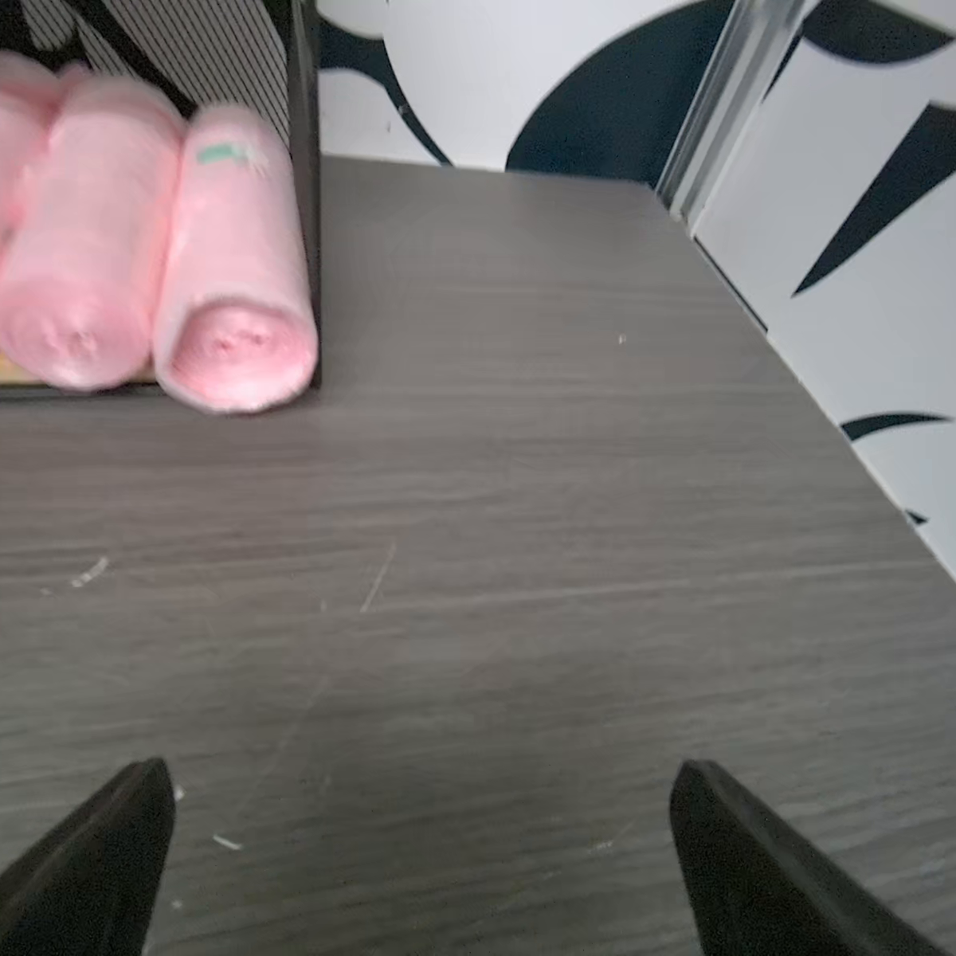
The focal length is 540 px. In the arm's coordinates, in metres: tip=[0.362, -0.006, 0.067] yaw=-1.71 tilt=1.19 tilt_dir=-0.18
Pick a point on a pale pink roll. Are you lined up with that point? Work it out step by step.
Pale pink roll: at (75, 293)
Spot straight below the gripper: (411, 849)
Gap right in the image ≈ -0.116 m
Gap up in the image ≈ 0.130 m
Image right, in the arm's axes = (cos(yaw), sin(yaw)) = (cos(-1.71), sin(-1.71)) = (-0.139, -0.990)
Image up, in the arm's axes = (-sin(yaw), cos(yaw)) = (0.990, -0.139)
Move = gap right × image right + gap up × image up = -0.116 × (-0.139, -0.990) + 0.130 × (0.990, -0.139) = (0.145, 0.097) m
New position = tip + move = (0.362, -0.006) + (0.145, 0.097) = (0.507, 0.091) m
Length of the move = √(0.145² + 0.097²) = 0.174 m
Lined up (within 0.02 m)? 0.174 ≥ 0.02, so no
